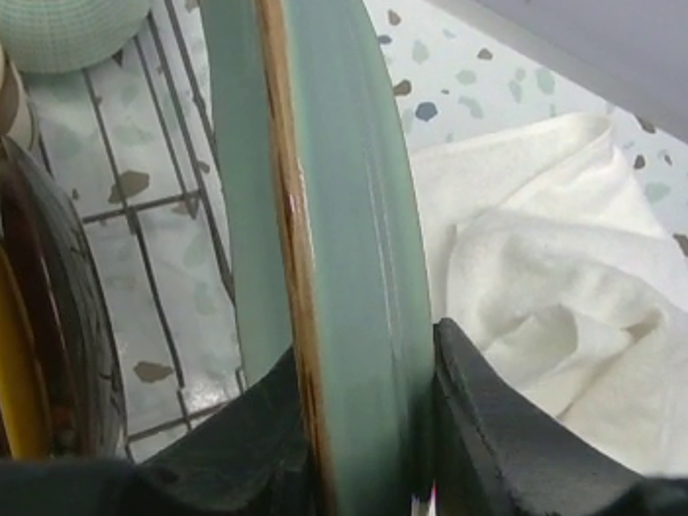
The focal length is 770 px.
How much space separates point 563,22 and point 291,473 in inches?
19.82

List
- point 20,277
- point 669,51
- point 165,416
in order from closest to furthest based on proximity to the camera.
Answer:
point 20,277 → point 165,416 → point 669,51

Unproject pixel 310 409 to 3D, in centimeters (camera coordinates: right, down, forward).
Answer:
(-0.4, 1.7, 8.7)

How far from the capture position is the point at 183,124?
44.0 cm

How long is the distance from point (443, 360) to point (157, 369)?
12.49 inches

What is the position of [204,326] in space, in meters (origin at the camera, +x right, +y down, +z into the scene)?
(-0.074, 0.037, 0.421)

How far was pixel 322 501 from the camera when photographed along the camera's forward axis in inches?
3.20

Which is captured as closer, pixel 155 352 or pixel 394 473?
pixel 394 473

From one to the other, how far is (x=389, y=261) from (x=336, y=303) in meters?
0.014

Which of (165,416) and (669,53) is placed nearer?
(165,416)

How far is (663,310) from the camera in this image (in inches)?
15.24

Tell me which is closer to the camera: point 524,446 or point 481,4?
point 524,446

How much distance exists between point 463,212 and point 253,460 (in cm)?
40.5

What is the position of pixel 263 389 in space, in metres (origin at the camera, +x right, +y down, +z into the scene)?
(-0.011, 0.017, 0.104)

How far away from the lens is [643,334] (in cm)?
39.4

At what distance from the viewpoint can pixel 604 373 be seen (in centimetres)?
40.5

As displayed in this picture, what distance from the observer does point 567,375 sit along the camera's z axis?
1.330ft

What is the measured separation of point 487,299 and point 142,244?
19.1 cm

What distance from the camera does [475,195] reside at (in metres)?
0.480

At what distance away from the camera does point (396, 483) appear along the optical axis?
9.7 cm

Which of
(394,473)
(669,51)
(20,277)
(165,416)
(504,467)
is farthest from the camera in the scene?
(669,51)

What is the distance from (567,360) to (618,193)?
0.577 feet

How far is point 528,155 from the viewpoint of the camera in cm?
49.9
